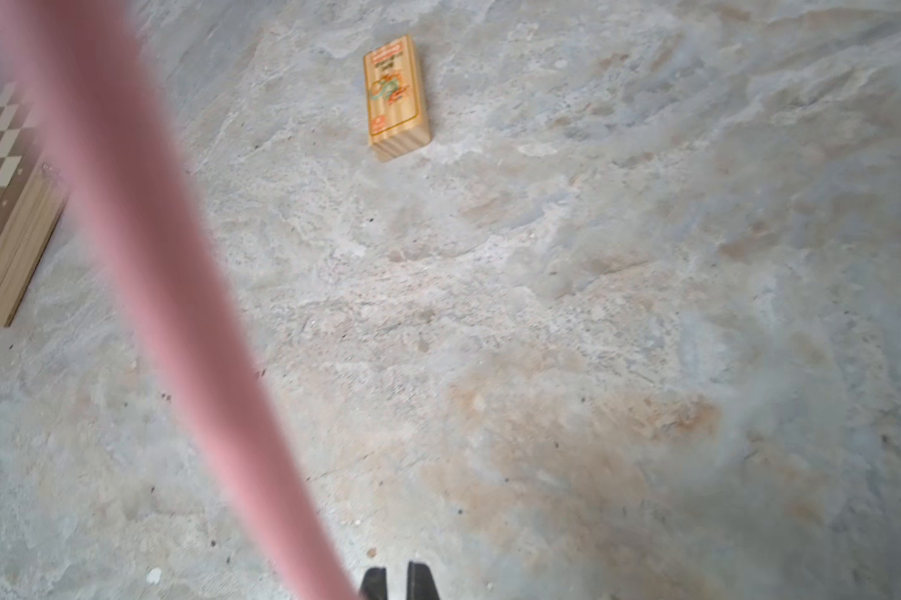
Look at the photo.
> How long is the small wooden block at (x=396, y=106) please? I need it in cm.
6.1 centimeters.
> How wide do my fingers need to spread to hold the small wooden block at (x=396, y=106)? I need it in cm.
3.1 centimeters.
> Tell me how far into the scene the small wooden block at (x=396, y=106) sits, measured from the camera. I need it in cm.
21.5 centimeters.
